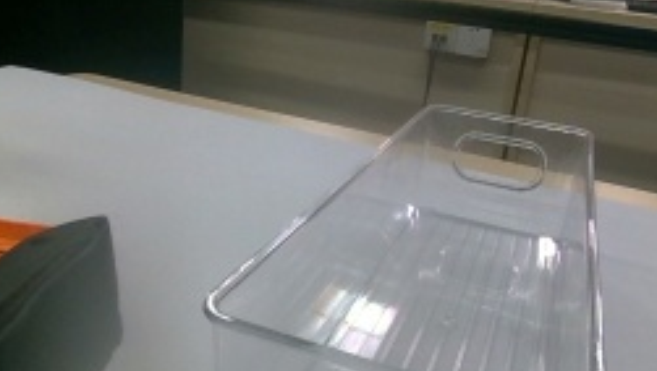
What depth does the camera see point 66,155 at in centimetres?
I'd estimate 43.5 cm.

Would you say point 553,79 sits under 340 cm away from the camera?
yes

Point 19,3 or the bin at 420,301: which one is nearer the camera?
The bin at 420,301, it seems.

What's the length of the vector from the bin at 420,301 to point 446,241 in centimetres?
Looks like 6.9 cm.

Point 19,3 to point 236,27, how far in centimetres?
Roughly 57.6 cm.

